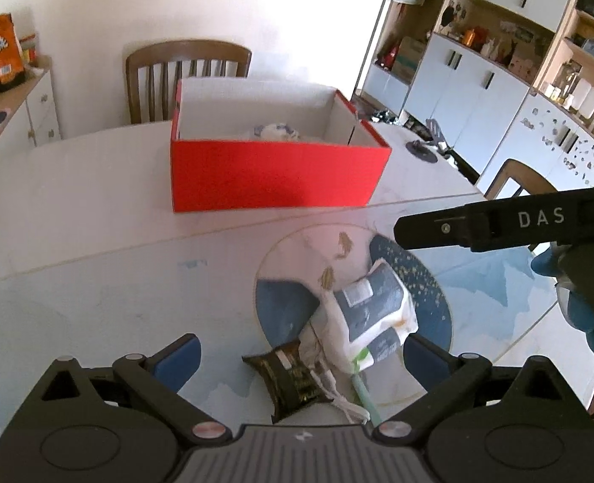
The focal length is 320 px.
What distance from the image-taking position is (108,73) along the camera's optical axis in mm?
870

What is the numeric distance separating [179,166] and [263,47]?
99.3 cm

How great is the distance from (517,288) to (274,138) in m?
0.466

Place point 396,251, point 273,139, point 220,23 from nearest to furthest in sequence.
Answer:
point 396,251 → point 273,139 → point 220,23

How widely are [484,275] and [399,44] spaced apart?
109.83 inches

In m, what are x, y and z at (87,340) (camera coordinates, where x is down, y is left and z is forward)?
(0.093, 0.206, 0.249)

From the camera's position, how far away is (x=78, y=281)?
0.288m

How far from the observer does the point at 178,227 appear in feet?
1.218

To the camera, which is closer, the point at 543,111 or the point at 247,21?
the point at 247,21

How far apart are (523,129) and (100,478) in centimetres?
234.7

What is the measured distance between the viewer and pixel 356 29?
3.678 feet

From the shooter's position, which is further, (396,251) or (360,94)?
(360,94)

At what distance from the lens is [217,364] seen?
10.59 inches

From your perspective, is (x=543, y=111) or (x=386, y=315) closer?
(x=386, y=315)

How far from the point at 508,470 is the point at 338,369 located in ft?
0.876

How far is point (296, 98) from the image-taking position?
51.8 centimetres

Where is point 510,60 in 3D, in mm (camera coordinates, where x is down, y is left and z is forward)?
(-1436, -1629, 1734)

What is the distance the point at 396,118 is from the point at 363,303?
2635 millimetres

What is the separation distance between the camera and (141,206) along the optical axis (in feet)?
1.255

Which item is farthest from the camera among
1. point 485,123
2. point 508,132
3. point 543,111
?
point 485,123

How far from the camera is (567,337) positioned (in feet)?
1.253

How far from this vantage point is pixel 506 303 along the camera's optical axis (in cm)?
40.2

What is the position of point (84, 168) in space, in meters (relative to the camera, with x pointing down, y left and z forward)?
(-0.121, 0.337, 0.412)
